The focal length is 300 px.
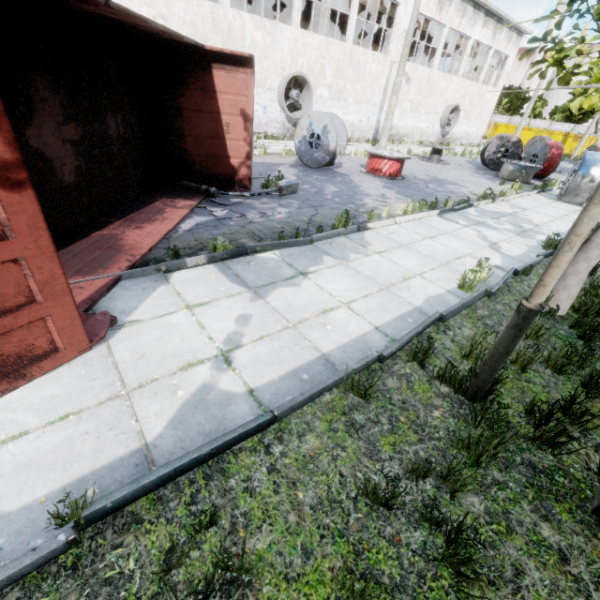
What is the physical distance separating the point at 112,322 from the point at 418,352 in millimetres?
3621

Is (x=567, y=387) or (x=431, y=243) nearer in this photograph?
(x=567, y=387)

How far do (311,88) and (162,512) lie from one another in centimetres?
2069

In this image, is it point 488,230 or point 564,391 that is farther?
point 488,230

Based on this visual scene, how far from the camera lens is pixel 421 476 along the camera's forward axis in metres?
2.39

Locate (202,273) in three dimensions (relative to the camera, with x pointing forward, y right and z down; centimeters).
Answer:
(481, -156, -43)

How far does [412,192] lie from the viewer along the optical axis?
11336 millimetres

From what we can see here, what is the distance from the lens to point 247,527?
211cm

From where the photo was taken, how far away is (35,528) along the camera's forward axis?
6.45ft

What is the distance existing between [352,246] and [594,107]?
2283 inches

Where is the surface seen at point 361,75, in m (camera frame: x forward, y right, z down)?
(19.83, 4.06, -14.84)

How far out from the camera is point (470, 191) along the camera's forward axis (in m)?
12.8

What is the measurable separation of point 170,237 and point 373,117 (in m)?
22.2

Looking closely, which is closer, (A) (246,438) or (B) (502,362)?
(A) (246,438)

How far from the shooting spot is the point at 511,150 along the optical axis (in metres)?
18.4

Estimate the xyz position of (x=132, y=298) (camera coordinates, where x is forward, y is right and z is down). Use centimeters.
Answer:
(400, -223, -2)

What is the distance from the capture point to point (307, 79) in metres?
17.0

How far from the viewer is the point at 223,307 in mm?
4129

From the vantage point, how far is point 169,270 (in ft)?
15.4

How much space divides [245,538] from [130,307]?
3.06 m

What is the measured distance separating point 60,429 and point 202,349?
4.58ft

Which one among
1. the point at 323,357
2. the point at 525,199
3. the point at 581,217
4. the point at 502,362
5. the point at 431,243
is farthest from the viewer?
the point at 525,199

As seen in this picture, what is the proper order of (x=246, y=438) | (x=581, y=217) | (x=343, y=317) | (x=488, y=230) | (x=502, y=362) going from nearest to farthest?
(x=581, y=217) < (x=246, y=438) < (x=502, y=362) < (x=343, y=317) < (x=488, y=230)
